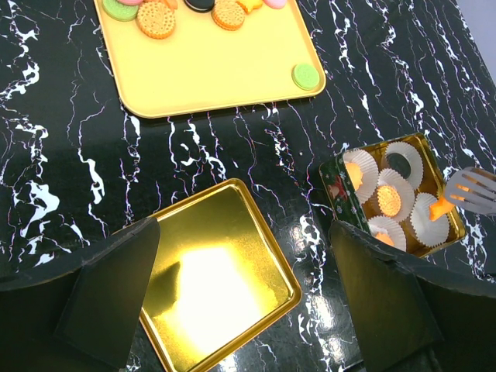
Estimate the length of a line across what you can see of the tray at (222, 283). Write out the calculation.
True size ≈ 17.7 cm
Edges: (168, 207), (241, 345)
Apparent size = √((241 − 168)² + (345 − 207)²) = 156 px
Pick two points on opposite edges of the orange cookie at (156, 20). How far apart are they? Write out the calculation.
True size ≈ 4.8 cm
Edges: (137, 20), (174, 20)
Apparent size = 174 − 137 = 37 px
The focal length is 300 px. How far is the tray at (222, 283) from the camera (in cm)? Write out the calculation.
Distance from the camera = focal length × true size ÷ apparent size = 300 × 17.7 ÷ 156 = 34.0 cm
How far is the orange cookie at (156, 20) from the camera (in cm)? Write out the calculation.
Distance from the camera = focal length × true size ÷ apparent size = 300 × 4.8 ÷ 37 = 38.9 cm
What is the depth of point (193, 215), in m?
0.361
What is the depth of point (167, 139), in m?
0.376
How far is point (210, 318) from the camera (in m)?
0.339
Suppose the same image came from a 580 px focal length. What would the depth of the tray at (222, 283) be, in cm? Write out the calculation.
Distance from the camera = focal length × true size ÷ apparent size = 580 × 17.7 ÷ 156 = 65.8 cm
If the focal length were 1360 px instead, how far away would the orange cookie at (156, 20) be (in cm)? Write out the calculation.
Distance from the camera = focal length × true size ÷ apparent size = 1360 × 4.8 ÷ 37 = 176.4 cm
